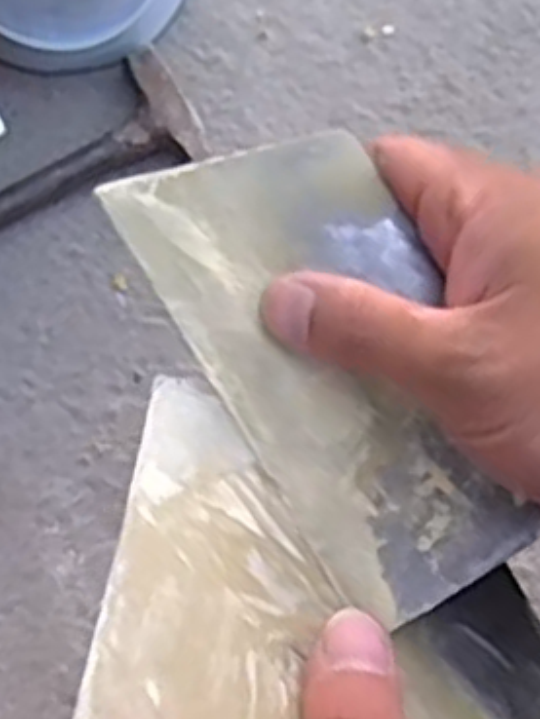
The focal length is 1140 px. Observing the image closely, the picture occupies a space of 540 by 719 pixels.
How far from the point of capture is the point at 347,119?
2.276 ft

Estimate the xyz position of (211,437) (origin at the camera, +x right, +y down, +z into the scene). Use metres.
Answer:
(-0.016, 0.021, 0.310)

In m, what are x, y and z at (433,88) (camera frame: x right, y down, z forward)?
(0.100, -0.167, 0.699)

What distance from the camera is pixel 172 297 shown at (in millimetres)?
322

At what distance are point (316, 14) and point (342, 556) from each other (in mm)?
467

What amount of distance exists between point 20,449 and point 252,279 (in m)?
0.337

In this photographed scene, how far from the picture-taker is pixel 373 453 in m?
0.318

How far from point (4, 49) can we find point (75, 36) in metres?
0.056

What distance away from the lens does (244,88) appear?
68.3 centimetres

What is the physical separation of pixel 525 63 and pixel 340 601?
18.80 inches

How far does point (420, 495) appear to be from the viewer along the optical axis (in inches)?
12.48

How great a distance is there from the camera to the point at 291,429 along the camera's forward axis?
0.318 meters

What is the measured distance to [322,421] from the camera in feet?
1.046

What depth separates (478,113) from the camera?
2.291ft

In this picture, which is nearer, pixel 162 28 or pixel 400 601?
pixel 400 601

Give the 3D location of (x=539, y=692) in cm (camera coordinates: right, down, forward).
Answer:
(7.7, 9.6, 34.5)

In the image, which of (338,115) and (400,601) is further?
(338,115)

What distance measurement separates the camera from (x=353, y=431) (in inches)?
12.55

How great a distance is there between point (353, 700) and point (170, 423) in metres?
0.082

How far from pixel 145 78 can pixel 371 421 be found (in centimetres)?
39.6
